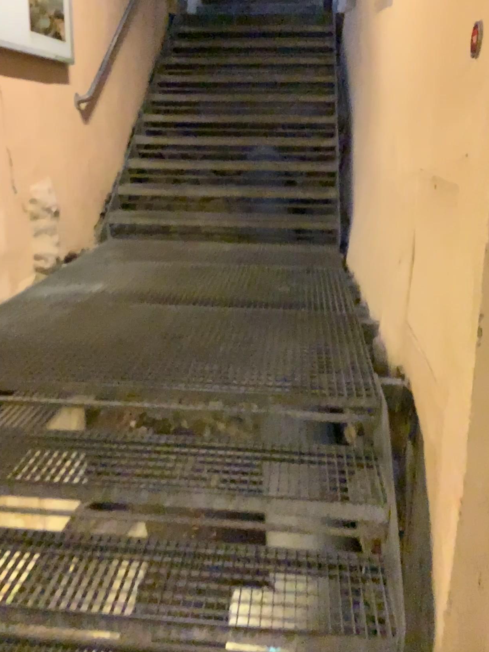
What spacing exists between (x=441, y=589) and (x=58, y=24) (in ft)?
10.8

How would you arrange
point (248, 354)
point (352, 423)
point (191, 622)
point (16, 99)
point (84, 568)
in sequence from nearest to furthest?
point (191, 622)
point (84, 568)
point (352, 423)
point (248, 354)
point (16, 99)

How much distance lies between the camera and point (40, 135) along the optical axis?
339 cm

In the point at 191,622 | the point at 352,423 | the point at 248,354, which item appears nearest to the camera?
the point at 191,622

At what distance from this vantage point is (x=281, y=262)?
150 inches

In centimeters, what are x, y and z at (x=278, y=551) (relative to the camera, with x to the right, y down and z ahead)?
(9, 62, 179)

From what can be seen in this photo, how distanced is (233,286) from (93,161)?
1717 millimetres

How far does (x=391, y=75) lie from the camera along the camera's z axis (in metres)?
3.02

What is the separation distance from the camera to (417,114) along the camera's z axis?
6.57 feet

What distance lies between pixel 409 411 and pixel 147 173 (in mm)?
3345

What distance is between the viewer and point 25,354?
2.23m

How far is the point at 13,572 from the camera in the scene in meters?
1.69

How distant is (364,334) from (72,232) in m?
2.15

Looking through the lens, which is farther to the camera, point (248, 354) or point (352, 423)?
point (248, 354)

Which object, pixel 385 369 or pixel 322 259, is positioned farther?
pixel 322 259

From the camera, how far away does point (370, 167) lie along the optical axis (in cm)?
358

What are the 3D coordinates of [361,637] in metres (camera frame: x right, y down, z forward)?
(0.28, 0.74, 1.56)

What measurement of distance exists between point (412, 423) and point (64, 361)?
117 centimetres

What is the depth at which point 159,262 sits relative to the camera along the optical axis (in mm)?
3760

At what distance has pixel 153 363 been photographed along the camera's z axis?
218 cm

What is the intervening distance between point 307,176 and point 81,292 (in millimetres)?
2183

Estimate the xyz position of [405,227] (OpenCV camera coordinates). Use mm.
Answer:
(550, -337, 2168)

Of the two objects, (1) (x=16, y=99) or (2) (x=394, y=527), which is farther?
(1) (x=16, y=99)
